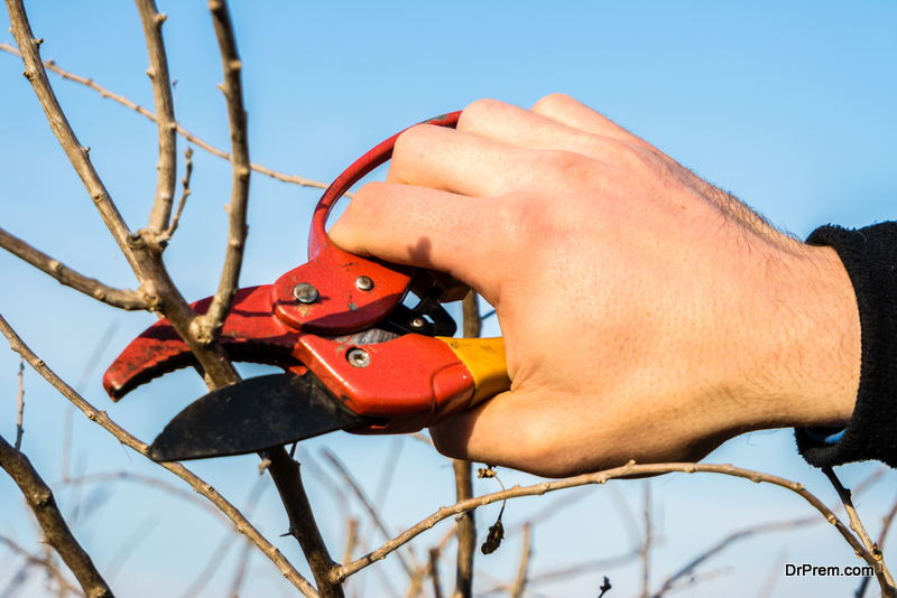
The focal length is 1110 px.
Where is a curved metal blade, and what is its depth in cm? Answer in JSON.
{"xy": [255, 419], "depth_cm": 29.8}
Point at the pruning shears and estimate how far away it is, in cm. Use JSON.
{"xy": [322, 351], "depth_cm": 32.3}
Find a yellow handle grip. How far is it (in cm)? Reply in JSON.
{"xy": [482, 365], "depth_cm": 33.8}
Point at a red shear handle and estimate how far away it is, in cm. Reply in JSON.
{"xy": [343, 271], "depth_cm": 35.3}
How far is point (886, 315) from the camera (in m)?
0.331
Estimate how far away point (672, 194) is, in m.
0.355
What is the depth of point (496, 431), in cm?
33.8
